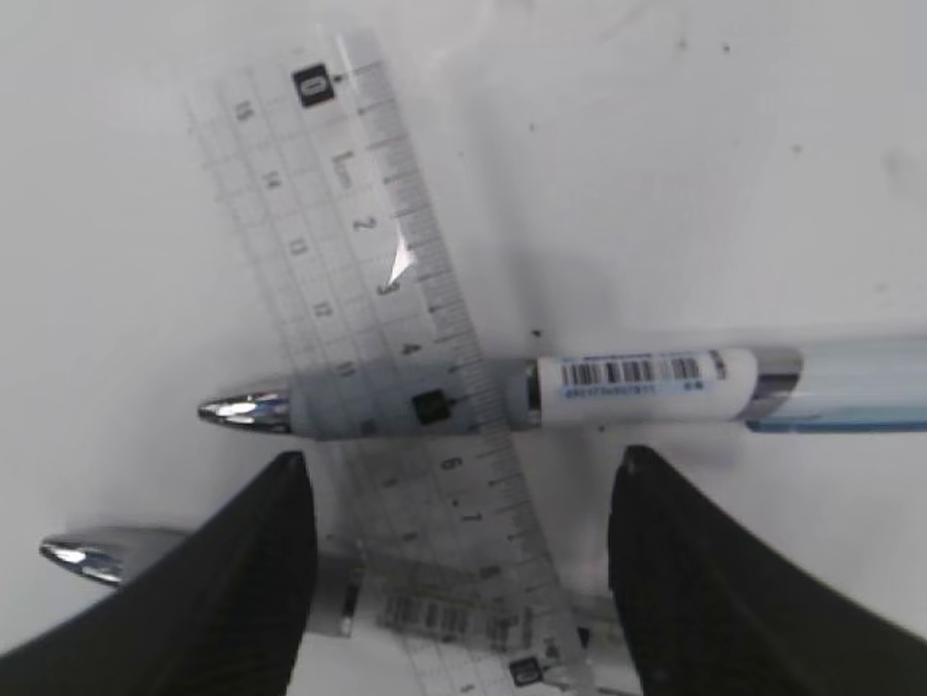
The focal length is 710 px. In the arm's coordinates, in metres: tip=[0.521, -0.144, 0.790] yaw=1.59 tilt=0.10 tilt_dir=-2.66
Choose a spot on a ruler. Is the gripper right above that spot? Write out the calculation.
Ruler: pixel (393, 363)
Going straight down, the gripper lands at: (459, 469)
Error right in the image ≈ -0.011 m
Error up in the image ≈ 0.021 m
Image right, in the arm's axes = (cos(yaw), sin(yaw)) = (cos(1.59), sin(1.59)) = (-0.019, 1.000)
Image up, in the arm's axes = (-sin(yaw), cos(yaw)) = (-1.000, -0.019)
Move = error right × image right + error up × image up = -0.011 × (-0.019, 1.000) + 0.021 × (-1.000, -0.019) = (-0.021, -0.011) m
Target = tip + move = (0.521, -0.144) + (-0.021, -0.011) = (0.500, -0.155) m
Distance to move = √((-0.021)² + (-0.011)²) = 0.024 m
Lined up (within 0.02 m)? 0.024 ≥ 0.02, so no
